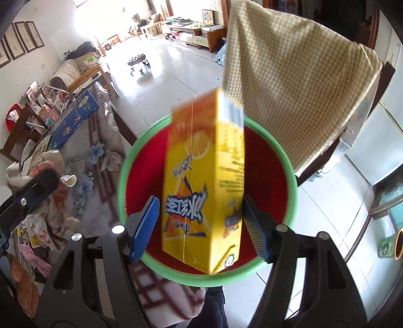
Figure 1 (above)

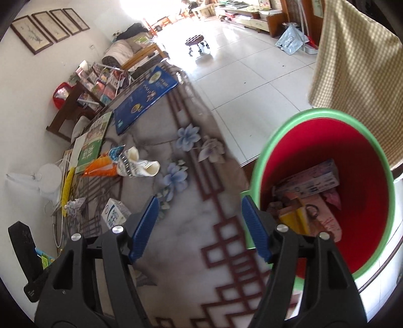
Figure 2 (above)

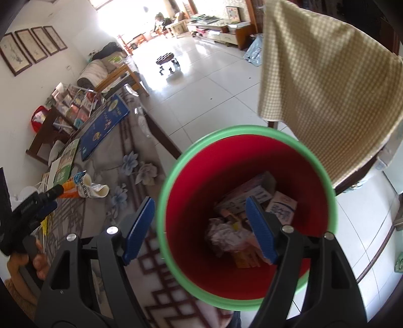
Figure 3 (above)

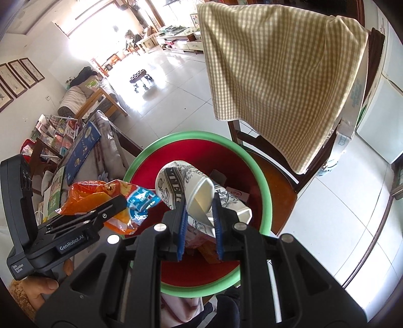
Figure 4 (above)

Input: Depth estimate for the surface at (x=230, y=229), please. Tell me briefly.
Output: It's about 3.1 inches away.
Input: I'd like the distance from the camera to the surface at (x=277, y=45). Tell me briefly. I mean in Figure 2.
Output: It's 55.7 inches away.
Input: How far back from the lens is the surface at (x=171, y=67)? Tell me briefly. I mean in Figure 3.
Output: Approximately 86.6 inches.
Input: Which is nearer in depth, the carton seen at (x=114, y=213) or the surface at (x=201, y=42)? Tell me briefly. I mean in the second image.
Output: It's the carton seen at (x=114, y=213).
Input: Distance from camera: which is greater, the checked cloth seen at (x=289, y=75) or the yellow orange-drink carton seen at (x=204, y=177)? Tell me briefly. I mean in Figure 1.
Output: The checked cloth, I'd say.
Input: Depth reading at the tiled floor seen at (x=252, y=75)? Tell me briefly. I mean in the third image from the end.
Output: Estimated at 53.4 inches.
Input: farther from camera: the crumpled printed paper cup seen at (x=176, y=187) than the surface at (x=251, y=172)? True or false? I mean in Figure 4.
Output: false
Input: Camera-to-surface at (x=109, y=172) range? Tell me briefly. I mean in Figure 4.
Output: 14.6 inches.
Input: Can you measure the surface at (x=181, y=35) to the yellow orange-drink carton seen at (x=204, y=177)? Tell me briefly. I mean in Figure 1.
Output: Approximately 123.2 inches.
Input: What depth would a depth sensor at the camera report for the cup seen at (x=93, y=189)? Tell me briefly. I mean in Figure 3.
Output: It's 11.4 inches away.
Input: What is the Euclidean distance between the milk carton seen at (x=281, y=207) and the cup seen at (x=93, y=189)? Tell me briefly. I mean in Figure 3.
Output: 15.5 inches
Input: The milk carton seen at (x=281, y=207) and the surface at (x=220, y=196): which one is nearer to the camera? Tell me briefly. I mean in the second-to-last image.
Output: The milk carton seen at (x=281, y=207) is closer.
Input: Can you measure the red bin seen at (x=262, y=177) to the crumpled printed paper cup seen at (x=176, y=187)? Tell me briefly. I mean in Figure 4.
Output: Just about 4.3 inches.
